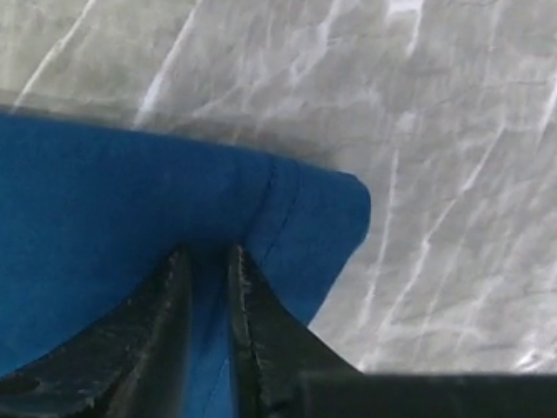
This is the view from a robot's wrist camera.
Input: How far from the camera would you say the point at (258, 72) is?
Output: 136 millimetres.
Input: How far from the camera would you say the point at (303, 192) is?
Output: 152 millimetres.
Input: How far from the camera would you say the point at (293, 277) is?
Output: 164 millimetres.
Input: How far from the camera would you say the point at (511, 59) is?
Output: 165 millimetres.
